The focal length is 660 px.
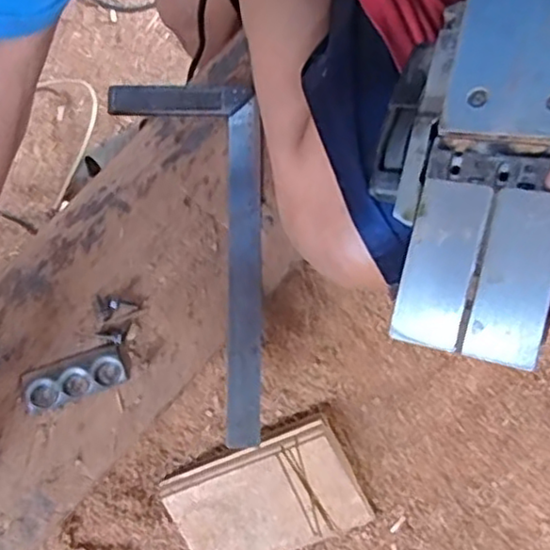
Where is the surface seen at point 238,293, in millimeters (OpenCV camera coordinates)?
(-30, 15, 535)

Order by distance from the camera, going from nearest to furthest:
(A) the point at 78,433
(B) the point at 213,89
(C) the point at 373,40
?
(C) the point at 373,40
(A) the point at 78,433
(B) the point at 213,89

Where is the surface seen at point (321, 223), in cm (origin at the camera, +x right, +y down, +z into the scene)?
(3.1, -3.5, 45.5)

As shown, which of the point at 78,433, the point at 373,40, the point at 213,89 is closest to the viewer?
the point at 373,40

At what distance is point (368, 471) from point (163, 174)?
12.08 inches

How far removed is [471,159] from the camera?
0.374 m

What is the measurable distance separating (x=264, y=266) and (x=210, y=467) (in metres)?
0.186

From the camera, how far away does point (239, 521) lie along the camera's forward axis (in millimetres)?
576

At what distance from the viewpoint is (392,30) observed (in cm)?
45.6

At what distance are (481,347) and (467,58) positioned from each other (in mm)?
160

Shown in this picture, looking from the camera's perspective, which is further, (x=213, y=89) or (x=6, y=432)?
(x=213, y=89)

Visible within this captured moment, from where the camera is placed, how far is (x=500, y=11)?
372 mm

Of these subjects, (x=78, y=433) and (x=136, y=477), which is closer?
(x=78, y=433)

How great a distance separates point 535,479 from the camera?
0.547 metres

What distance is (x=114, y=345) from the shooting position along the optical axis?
1.693 feet

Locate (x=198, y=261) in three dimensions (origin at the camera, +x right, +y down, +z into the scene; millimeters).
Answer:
(-64, -11, 538)

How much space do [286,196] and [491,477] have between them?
11.46 inches

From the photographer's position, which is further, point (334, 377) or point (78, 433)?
point (334, 377)

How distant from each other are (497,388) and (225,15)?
1.620 feet

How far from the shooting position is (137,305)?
1.722ft

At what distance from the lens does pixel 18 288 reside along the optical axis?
0.519m

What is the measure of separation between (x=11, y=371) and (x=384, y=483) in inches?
12.68

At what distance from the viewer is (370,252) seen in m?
0.439
